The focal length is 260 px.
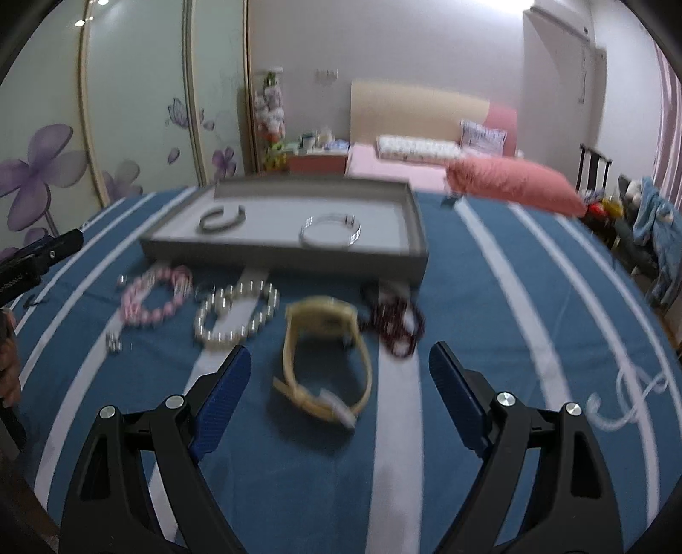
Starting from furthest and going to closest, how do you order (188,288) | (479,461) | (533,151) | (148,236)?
(533,151) → (148,236) → (188,288) → (479,461)

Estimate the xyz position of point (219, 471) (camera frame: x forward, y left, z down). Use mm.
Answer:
(111, 72, 116)

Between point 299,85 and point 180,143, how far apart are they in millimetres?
1173

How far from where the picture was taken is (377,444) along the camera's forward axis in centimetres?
13.1

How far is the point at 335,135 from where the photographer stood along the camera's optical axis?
6.646 ft

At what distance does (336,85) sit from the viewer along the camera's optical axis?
175.3cm

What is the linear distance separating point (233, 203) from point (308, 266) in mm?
244

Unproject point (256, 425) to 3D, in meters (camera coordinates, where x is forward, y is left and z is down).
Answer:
(0.139, 0.052, 0.092)

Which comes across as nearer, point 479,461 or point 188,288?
point 479,461

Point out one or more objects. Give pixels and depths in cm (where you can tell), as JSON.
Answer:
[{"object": "grey tray", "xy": [273, 249], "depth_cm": 22.4}, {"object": "open cuff", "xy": [222, 218], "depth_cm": 35.2}, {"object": "striped cloth", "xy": [489, 298], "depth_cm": 22.6}, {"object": "silver bangle", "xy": [330, 231]}, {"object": "yellow watch", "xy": [325, 358], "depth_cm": 18.1}]

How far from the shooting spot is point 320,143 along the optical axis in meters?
1.918

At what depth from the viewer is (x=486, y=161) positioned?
106.8 cm

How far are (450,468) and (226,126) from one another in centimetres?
214.6

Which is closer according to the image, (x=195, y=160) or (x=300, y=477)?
(x=300, y=477)

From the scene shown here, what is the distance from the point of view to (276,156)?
1.952 m

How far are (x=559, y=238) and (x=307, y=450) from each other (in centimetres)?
47.7

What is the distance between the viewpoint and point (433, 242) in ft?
1.000

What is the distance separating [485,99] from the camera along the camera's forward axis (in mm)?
1631
